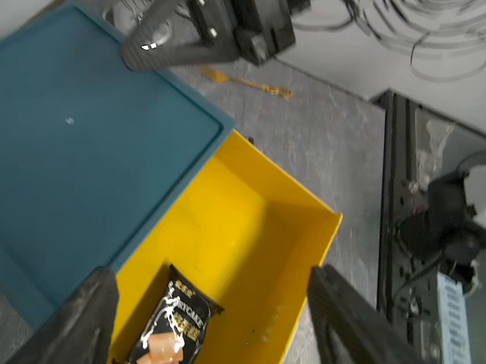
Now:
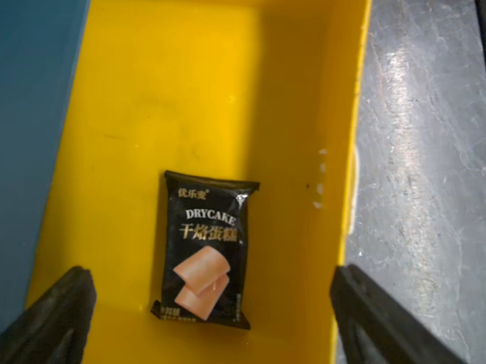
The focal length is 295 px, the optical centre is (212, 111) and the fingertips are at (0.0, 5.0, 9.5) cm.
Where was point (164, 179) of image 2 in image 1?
[169, 268]
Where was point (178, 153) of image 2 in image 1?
[186, 257]
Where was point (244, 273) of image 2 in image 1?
out of view
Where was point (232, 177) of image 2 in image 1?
[209, 294]
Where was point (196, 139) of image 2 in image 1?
[200, 255]
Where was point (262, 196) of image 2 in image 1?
[220, 320]
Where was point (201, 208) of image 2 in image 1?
[184, 302]
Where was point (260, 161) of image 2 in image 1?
[231, 294]
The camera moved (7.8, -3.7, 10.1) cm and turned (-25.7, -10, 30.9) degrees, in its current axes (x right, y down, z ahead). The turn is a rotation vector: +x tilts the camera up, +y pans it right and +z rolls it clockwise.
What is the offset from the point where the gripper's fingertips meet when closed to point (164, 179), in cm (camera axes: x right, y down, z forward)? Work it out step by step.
Same point in image 1: (169, 268)
Lens distortion: small
Without the rotation = (169, 268) rotated by (25.7, 10, -30.9) degrees = (265, 116)
Shift in x = 265 − 164 = 101 px
Pixels from centre = 265 − 212 = 53 px
Depth = (focal length × move right − pixels from centre × move ahead) ÷ shift = (295 × 7.8 − 53 × 10.1) ÷ 101 = (2301 − 535.3) ÷ 101 = 1765.7 ÷ 101 = 17.5 cm
Right of the camera ≈ -2.8 cm
Down from the camera ≈ 3.7 cm
Offset = (right, down, depth) − fingertips = (-2.8, 3.7, 17.5) − (0.0, 5.0, 9.5) = (-2.8, -1.3, 8.0) cm
Would closing now pinch that exact spot? no
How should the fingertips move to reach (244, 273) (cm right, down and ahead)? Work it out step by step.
Same point in image 1: out of view, so can't triangulate
Depth by eye ≈ 16.5 cm
Right of the camera ≈ 1.8 cm
Down from the camera ≈ 8.5 cm
Offset = (right, down, depth) − fingertips = (1.8, 8.5, 16.5) − (0.0, 5.0, 9.5) = (1.8, 3.5, 7.0) cm
Would closing now pinch that exact spot? no
